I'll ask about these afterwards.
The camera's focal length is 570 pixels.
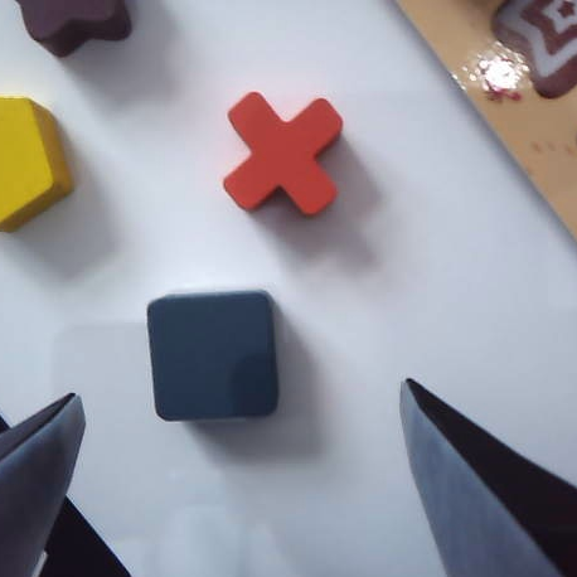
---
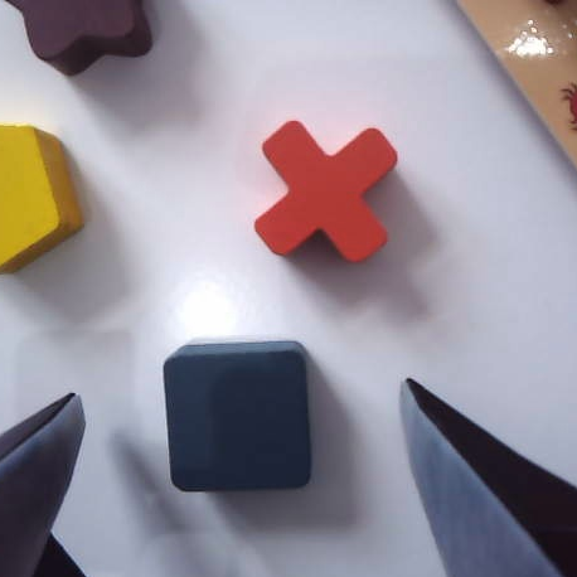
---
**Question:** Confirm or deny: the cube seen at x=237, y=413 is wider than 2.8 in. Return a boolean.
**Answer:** false

